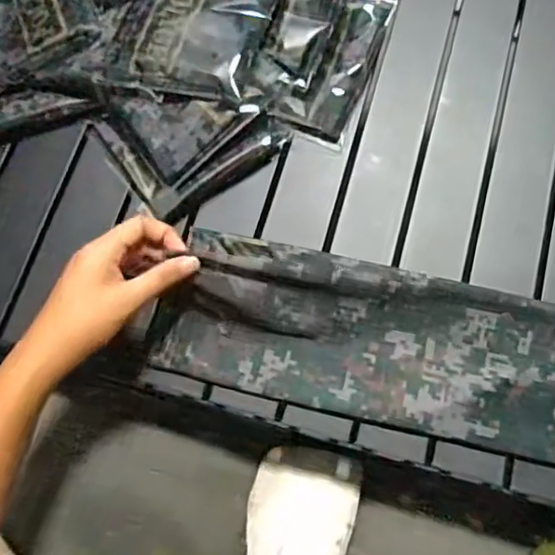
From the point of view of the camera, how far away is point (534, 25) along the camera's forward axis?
1.723ft

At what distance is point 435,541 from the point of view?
51.4 cm

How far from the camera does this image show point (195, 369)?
0.482m

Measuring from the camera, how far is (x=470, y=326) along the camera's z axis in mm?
460

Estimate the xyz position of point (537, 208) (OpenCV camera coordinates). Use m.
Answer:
(0.219, -0.060, 0.486)

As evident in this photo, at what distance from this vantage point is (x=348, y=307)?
464 mm

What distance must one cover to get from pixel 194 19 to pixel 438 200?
0.834 ft

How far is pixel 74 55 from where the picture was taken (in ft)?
1.665

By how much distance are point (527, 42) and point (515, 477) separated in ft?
1.234

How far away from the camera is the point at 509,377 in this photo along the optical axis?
1.494 feet

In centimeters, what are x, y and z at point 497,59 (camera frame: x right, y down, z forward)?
(20.3, -20.2, 52.0)

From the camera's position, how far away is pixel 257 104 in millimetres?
474

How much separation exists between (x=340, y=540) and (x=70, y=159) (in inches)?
15.50

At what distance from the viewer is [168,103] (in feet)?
1.581

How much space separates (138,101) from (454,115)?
27.3 cm

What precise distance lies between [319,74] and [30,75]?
0.818 feet

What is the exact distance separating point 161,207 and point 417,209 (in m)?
0.214

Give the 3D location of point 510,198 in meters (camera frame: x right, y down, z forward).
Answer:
(0.199, -0.069, 0.494)
